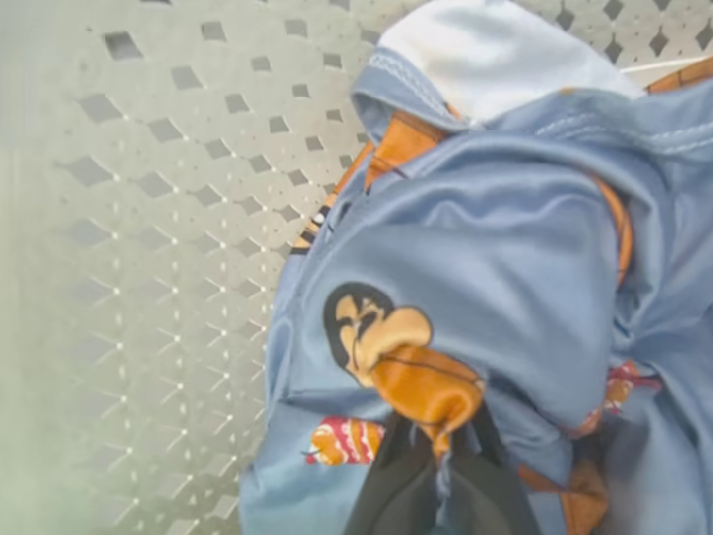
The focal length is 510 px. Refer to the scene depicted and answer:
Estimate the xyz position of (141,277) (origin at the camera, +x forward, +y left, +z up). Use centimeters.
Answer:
(15.0, 5.8, -0.3)

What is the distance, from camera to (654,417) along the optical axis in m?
0.116

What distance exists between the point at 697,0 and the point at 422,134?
0.086 m

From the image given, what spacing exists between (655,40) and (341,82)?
0.314ft

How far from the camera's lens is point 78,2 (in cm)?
11.8

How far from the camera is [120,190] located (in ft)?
0.464

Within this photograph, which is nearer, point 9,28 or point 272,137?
point 9,28

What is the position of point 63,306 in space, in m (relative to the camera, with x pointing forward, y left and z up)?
(0.133, 0.070, -0.010)

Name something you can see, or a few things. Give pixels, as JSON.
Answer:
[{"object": "clothes", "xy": [518, 272]}, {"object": "basket", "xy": [167, 191]}]

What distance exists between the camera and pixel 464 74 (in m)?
0.146

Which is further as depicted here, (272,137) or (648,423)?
(272,137)

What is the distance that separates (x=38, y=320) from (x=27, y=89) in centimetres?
5.1

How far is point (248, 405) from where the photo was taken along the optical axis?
0.182 metres

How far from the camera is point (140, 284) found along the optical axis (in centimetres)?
14.9

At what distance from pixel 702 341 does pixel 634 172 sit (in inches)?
2.03

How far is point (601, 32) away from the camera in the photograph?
5.84 inches

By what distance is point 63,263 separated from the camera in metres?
0.133
